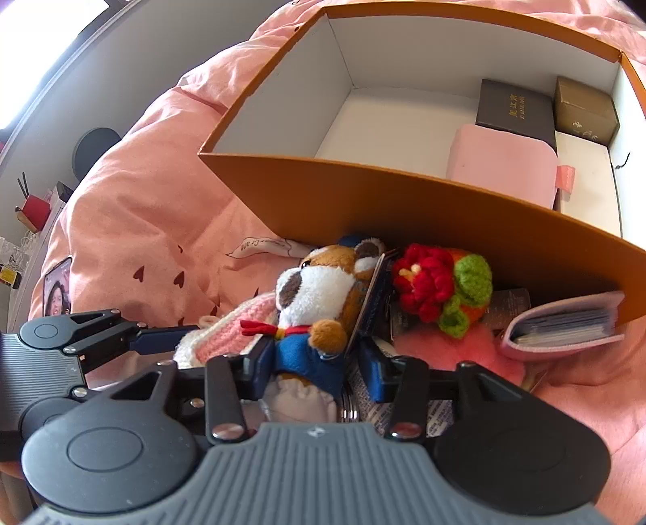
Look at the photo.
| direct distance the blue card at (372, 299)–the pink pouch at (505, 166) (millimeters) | 143 |
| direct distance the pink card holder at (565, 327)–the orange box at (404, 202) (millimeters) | 99 |
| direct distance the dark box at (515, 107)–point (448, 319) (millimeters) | 217 |
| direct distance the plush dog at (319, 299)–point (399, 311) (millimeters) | 45 |
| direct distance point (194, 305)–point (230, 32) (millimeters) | 1607 |
